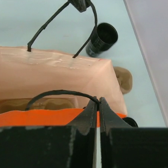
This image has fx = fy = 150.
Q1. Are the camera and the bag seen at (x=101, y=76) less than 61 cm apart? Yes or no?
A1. yes

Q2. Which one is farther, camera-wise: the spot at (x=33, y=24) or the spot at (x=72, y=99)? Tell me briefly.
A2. Looks like the spot at (x=33, y=24).

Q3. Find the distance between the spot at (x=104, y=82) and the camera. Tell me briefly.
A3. Around 29.4 cm.

